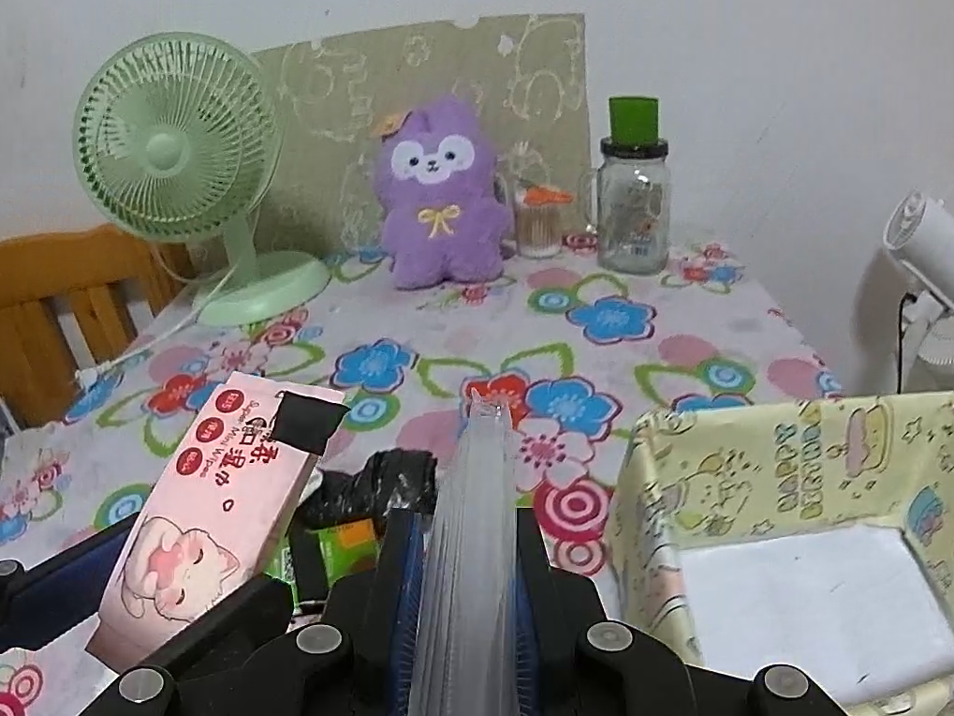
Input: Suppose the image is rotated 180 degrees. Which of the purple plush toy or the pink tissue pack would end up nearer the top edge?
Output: the pink tissue pack
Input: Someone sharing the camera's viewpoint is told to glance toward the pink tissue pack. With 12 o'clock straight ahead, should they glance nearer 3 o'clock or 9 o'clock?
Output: 9 o'clock
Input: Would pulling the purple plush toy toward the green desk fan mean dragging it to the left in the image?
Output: yes
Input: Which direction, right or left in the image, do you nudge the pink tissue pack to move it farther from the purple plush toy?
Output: left
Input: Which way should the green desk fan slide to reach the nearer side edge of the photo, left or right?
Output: left
